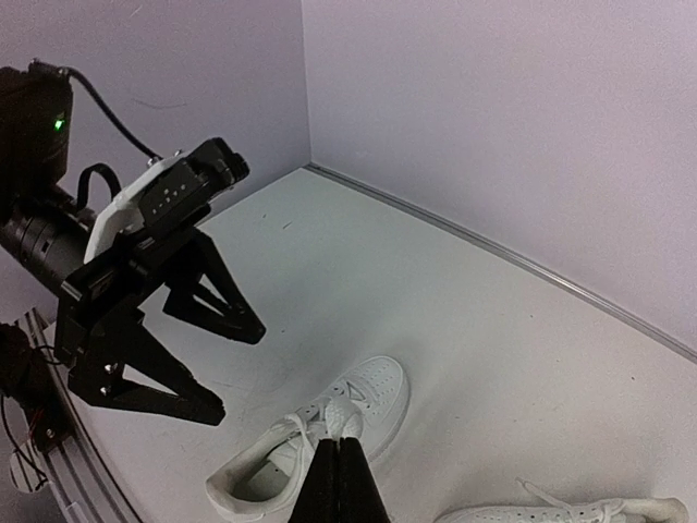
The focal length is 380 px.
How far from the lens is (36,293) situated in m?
0.54

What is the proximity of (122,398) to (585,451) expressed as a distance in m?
0.52

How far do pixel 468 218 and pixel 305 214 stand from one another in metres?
0.34

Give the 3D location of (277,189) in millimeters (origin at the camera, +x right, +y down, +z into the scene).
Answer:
(-147, -170, 853)

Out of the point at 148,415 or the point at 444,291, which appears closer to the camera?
the point at 148,415

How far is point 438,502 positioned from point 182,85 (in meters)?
0.78

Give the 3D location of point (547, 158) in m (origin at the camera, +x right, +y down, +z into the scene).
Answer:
(0.353, -0.177, 0.560)

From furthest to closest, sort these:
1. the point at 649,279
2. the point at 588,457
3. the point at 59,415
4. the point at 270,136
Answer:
the point at 270,136 > the point at 649,279 > the point at 59,415 > the point at 588,457

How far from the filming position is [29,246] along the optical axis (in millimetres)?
169

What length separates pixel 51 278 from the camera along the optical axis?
17.3 cm

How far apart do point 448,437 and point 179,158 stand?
1.417ft

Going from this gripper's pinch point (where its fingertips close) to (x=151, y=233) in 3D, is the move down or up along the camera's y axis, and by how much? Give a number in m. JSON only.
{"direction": "up", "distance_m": 0.065}

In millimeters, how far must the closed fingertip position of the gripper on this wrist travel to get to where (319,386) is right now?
410

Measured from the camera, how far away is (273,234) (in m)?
0.73

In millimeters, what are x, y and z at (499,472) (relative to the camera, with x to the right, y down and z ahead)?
(194, 257, 382)

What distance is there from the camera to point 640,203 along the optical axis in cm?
47.3

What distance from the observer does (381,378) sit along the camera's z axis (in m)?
0.43

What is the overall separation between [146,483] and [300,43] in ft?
2.97

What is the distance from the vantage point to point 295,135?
0.90 meters

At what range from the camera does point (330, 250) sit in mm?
690

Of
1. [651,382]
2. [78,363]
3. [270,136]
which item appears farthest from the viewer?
[270,136]

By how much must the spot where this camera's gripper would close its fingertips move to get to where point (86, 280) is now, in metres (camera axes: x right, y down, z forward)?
(-0.129, -0.042, 0.064)

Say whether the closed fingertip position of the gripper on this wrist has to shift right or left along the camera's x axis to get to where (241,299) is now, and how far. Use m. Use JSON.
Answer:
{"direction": "left", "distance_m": 0.068}

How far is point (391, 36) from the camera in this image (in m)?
0.63

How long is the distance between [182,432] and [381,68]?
28.72 inches

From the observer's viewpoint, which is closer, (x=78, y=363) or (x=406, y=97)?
(x=78, y=363)
